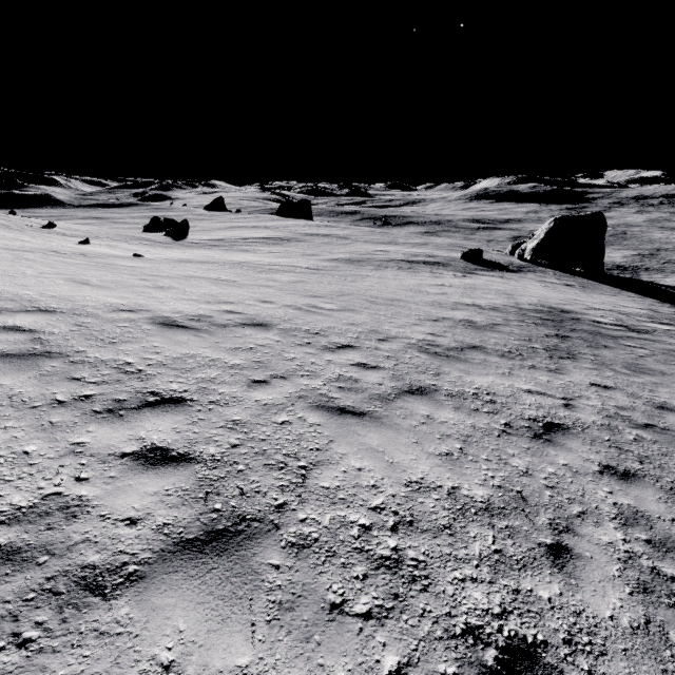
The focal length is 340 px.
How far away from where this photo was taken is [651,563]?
3.40m

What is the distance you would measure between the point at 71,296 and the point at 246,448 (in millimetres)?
6537

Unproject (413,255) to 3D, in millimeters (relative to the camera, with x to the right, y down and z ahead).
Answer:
(7774, -8310, 34312)

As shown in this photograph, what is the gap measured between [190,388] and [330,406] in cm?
199

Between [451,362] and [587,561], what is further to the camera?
[451,362]

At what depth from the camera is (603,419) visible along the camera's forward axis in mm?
6281

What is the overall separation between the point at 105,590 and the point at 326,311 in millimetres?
8971

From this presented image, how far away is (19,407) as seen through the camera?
363cm

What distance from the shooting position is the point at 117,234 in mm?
33094

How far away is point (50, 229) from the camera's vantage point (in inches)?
1116

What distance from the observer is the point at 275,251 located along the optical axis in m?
31.7

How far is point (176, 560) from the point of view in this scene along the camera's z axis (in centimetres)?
244

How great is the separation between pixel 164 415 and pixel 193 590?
2182 mm

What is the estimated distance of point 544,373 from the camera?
830cm

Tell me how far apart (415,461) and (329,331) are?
4.89m

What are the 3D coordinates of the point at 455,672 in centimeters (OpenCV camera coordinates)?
(75, 214, 216)

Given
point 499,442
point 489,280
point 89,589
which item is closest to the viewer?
point 89,589

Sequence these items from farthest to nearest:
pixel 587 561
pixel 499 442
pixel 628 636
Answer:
pixel 499 442, pixel 587 561, pixel 628 636

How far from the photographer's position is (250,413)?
438cm

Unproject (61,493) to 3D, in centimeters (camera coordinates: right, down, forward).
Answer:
(-226, 128, 277)

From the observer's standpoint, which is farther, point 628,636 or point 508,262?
point 508,262

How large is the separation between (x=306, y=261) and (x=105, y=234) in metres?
20.4

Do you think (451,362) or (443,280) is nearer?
(451,362)
